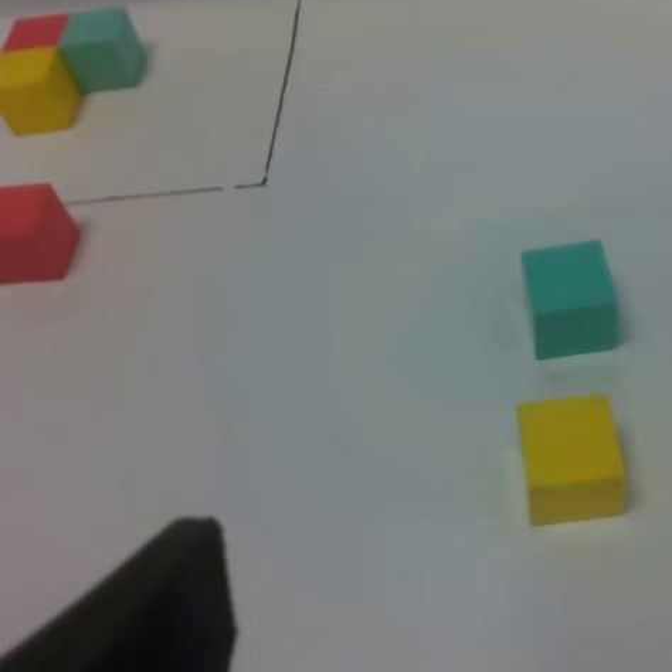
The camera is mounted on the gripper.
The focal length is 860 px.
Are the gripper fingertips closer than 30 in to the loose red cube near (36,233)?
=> Yep.
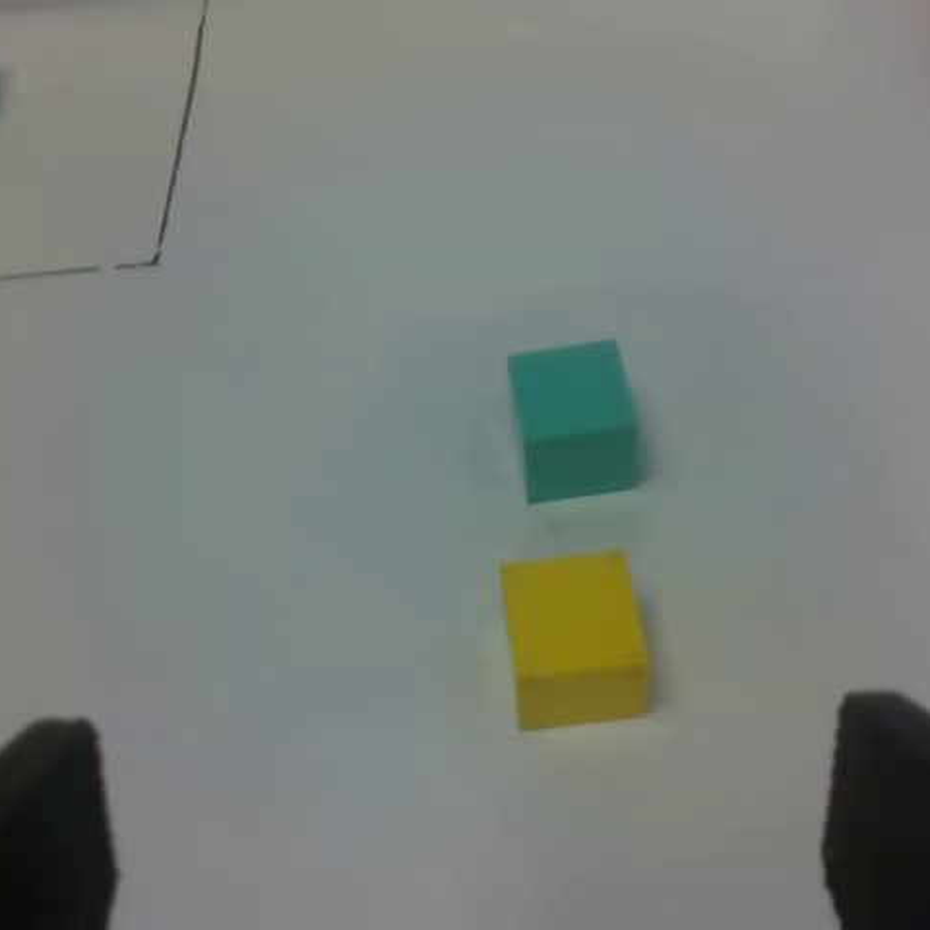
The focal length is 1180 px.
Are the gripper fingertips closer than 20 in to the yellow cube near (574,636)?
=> Yep.
